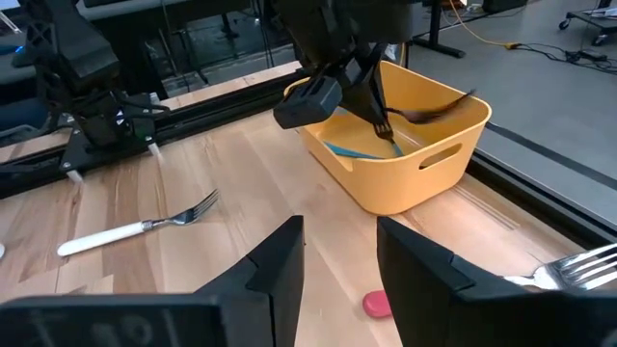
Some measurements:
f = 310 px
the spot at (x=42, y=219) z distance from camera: 0.37 m
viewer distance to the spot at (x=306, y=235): 0.30 m
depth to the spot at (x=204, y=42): 3.38 m
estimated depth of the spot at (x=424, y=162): 0.28 m
